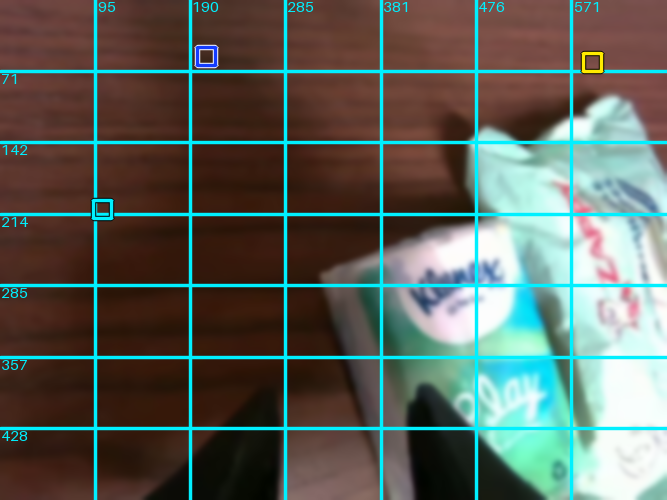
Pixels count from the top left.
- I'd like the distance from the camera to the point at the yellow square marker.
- 17.6 centimetres
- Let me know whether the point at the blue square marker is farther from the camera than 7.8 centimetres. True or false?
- true
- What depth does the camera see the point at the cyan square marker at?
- 11.9 centimetres
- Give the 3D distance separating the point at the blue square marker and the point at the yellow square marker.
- 14.8 centimetres
